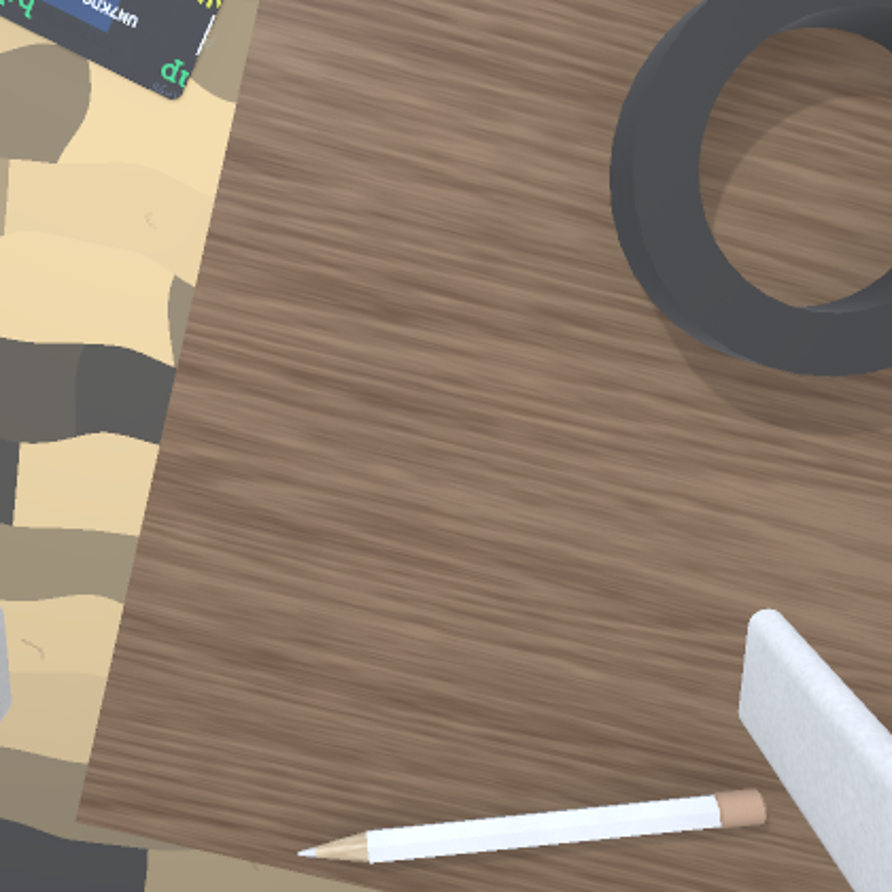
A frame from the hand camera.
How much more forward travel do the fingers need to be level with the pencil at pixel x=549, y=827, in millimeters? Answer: 137 millimeters
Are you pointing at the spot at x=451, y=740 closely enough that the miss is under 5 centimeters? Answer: no
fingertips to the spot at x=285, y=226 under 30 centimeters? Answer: yes
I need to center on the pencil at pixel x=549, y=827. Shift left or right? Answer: right
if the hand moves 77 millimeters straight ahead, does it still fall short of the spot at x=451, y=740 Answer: yes
